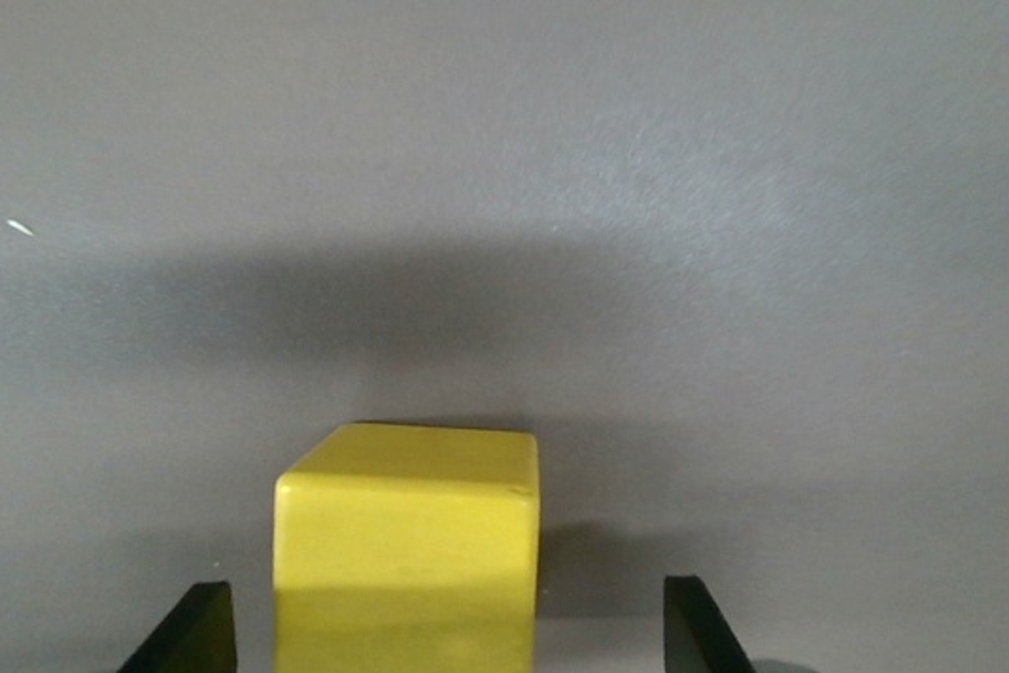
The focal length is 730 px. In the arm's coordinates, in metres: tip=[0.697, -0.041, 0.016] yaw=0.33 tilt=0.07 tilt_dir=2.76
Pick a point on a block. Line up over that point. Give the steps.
Block: at (409, 596)
Where the gripper would land: (449, 592)
Error right in the picture ~ -0.005 m
Error up in the picture ~ 0.010 m
Picture right, in the arm's axes = (cos(yaw), sin(yaw)) = (cos(0.33), sin(0.33)) = (0.946, 0.324)
Picture up, in the arm's axes = (-sin(yaw), cos(yaw)) = (-0.324, 0.946)
Move = error right * picture right + error up * picture up = -0.005 * (0.946, 0.324) + 0.010 * (-0.324, 0.946) = (-0.008, 0.008) m
Goal = tip + move = (0.697, -0.041) + (-0.008, 0.008) = (0.689, -0.033) m
Length of the move = sqrt((-0.008)**2 + 0.008**2) = 0.011 m
Already lined up (within 0.02 m)? 0.011 < 0.02, so yes
